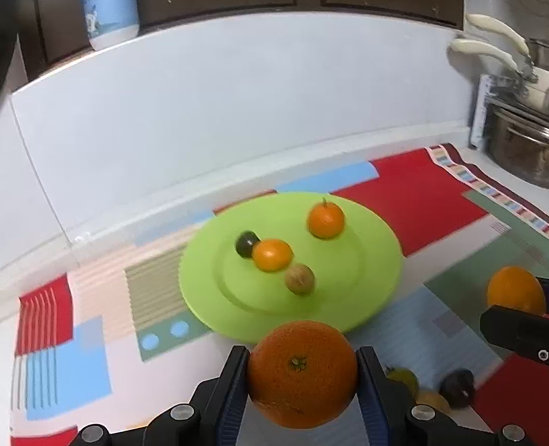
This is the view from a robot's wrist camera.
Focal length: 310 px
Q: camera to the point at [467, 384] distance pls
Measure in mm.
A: 158
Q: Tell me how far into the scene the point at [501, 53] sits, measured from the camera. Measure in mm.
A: 366
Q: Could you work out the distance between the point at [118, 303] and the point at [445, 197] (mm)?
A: 430
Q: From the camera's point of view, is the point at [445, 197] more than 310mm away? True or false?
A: True
